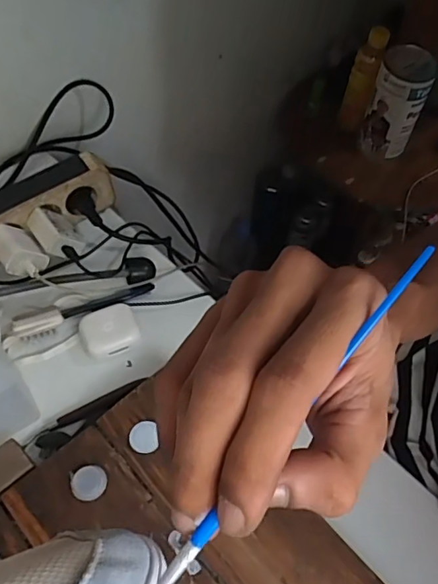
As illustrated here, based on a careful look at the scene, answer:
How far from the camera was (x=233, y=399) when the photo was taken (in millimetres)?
159

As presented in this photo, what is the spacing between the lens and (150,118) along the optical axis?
981mm

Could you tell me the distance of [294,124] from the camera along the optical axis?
1.011 metres

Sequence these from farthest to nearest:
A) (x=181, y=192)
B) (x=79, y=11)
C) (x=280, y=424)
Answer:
1. (x=181, y=192)
2. (x=79, y=11)
3. (x=280, y=424)

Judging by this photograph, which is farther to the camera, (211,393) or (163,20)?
(163,20)

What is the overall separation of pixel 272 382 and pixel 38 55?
0.869 meters

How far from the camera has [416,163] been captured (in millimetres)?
929

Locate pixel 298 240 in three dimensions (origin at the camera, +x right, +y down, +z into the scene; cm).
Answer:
(18.4, -11.9, 120.7)

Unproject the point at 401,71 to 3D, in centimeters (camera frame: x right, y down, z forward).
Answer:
(27.6, -33.2, 78.7)

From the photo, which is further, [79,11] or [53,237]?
[79,11]

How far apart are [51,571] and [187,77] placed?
913mm

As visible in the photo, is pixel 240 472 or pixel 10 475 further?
pixel 10 475

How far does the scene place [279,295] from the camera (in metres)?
0.178

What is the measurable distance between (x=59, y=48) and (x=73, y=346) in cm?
55.4

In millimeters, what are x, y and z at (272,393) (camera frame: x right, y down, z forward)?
(16, 30, 154)

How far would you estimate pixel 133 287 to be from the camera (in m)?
0.557

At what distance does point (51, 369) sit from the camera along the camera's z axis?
530 millimetres

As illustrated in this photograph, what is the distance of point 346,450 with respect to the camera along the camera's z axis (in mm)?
180

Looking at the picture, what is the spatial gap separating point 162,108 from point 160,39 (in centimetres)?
11.7

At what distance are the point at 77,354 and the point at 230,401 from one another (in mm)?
404

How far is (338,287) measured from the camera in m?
0.176

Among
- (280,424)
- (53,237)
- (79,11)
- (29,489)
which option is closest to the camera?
(280,424)

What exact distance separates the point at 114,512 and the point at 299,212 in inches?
34.70
